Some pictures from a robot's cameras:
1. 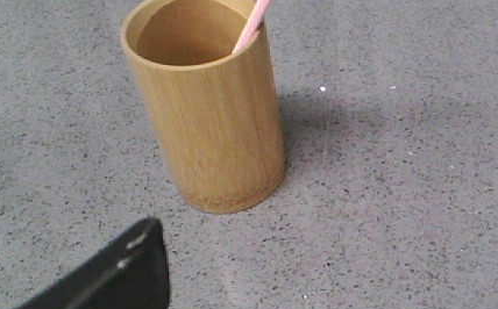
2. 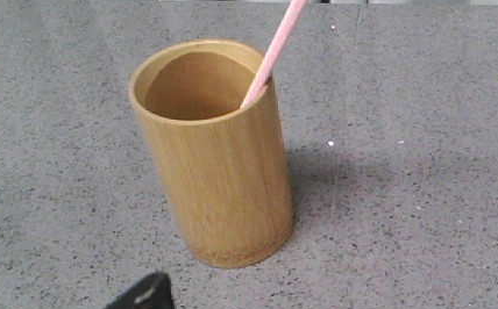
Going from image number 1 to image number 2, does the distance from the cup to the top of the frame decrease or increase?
increase
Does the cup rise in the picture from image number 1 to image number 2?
no
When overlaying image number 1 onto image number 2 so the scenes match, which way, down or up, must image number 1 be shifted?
down
